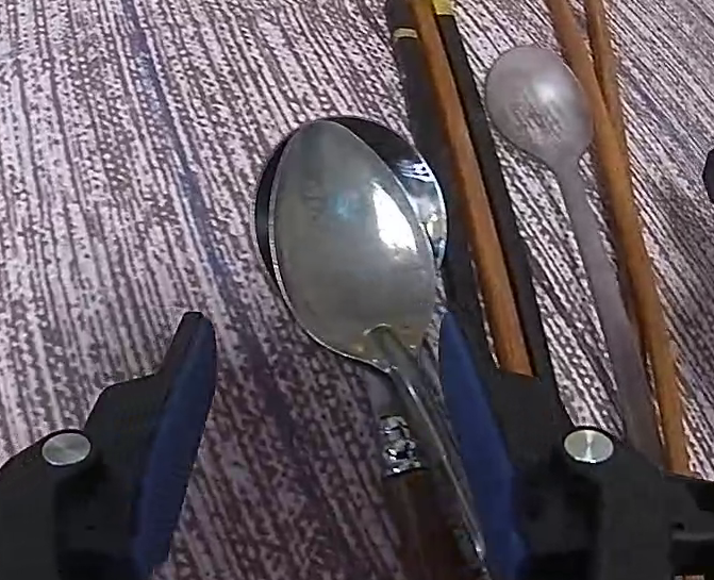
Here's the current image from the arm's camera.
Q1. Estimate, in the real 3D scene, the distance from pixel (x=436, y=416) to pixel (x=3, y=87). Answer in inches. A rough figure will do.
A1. 6in

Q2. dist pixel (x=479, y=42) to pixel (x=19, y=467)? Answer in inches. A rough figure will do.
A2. 7in

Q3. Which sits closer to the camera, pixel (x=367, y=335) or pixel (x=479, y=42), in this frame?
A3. pixel (x=367, y=335)

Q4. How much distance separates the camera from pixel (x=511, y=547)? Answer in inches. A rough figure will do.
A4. 3in

